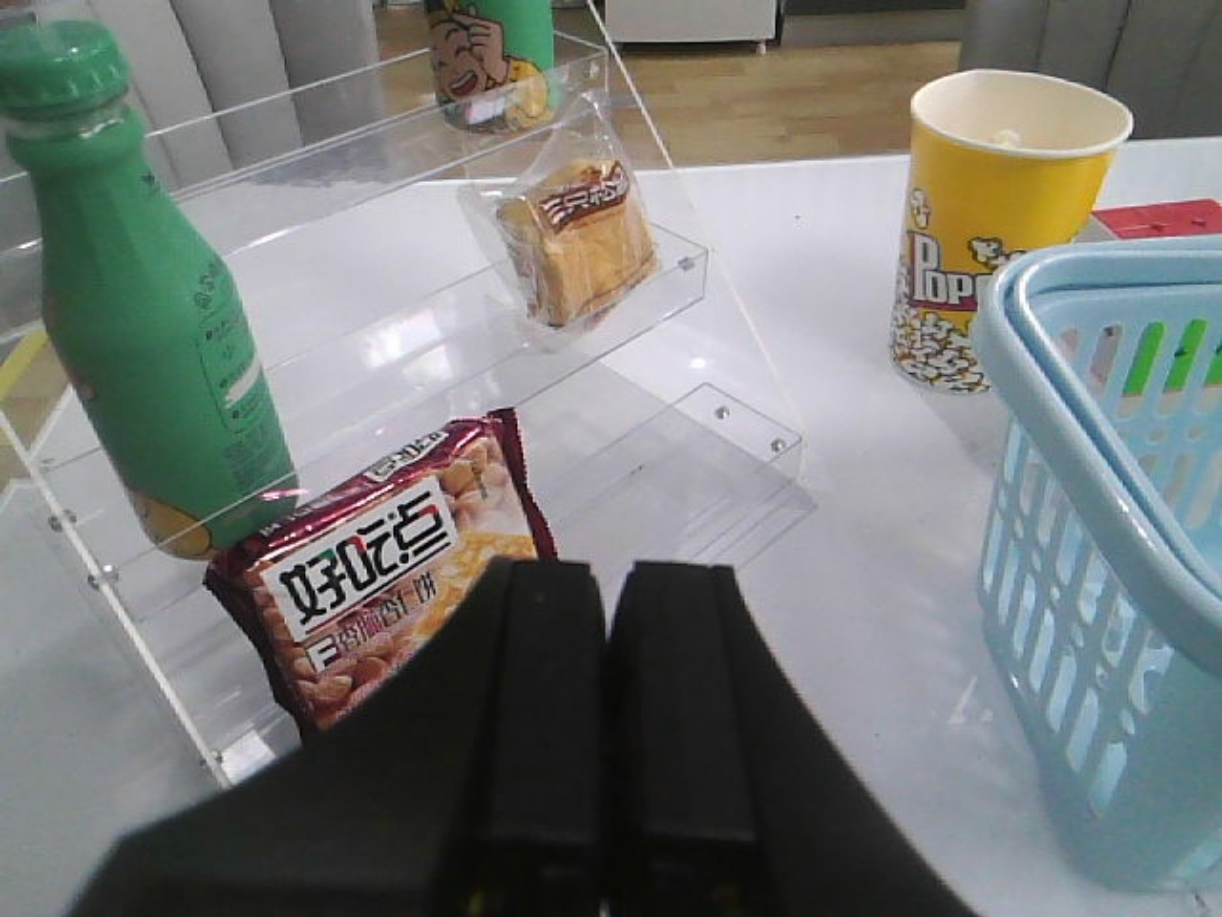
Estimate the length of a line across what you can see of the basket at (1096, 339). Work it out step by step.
Physical span ≈ 26.2 cm
Edge pixels: (1096, 245), (1096, 879)
Span in the image = 879 - 245 = 634 px
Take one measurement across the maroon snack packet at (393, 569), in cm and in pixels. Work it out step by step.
Physical span ≈ 13.1 cm
Edge pixels: (257, 649), (528, 491)
Span in the image = sqrt((528 - 257)^2 + (649 - 491)^2) = 314 px
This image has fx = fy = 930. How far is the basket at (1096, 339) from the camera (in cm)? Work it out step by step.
Depth = focal length * physical span / span in the image = 930 * 26.2 / 634 = 38.4 cm
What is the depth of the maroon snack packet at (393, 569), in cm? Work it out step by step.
Depth = focal length * physical span / span in the image = 930 * 13.1 / 314 = 38.8 cm
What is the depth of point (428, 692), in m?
0.084
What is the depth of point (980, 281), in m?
0.564
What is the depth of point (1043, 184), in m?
0.512
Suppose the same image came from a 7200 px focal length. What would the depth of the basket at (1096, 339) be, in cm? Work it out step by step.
Depth = focal length * physical span / span in the image = 7200 * 26.2 / 634 = 297.5 cm
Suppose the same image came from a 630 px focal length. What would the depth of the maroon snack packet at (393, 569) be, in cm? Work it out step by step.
Depth = focal length * physical span / span in the image = 630 * 13.1 / 314 = 26.3 cm
